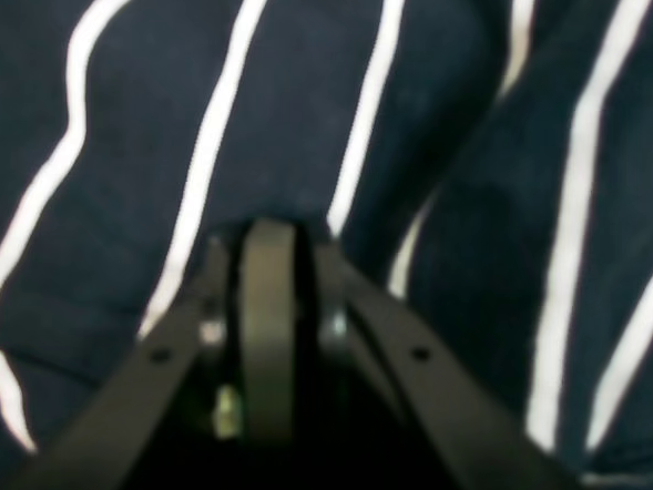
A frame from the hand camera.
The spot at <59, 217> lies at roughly 4.7 in from the camera.
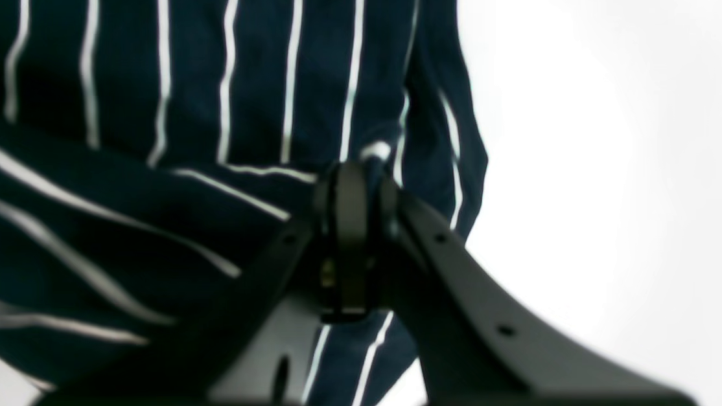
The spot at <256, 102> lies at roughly 5.4 in from the camera.
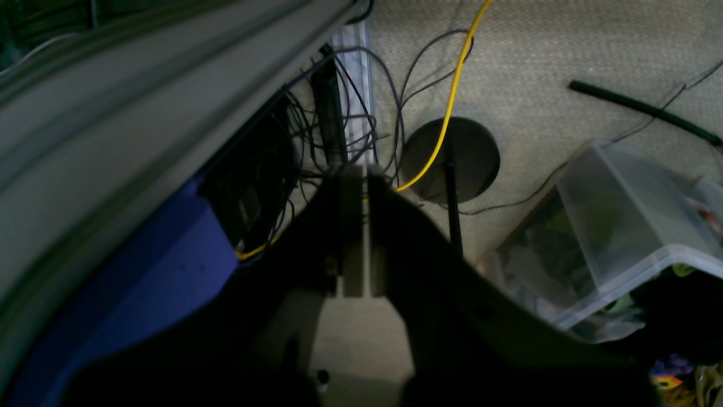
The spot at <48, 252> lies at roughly 3.8 in from the camera.
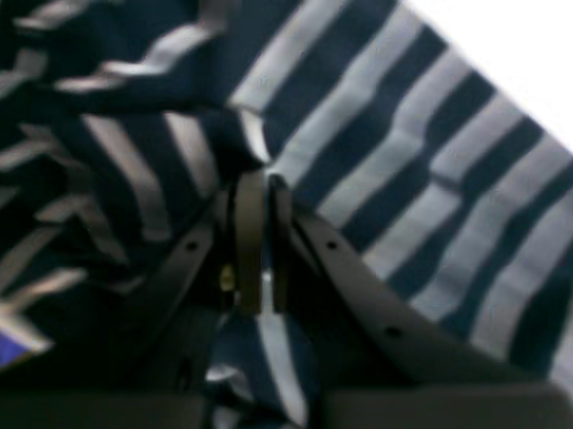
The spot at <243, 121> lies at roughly 4.7 in from the camera.
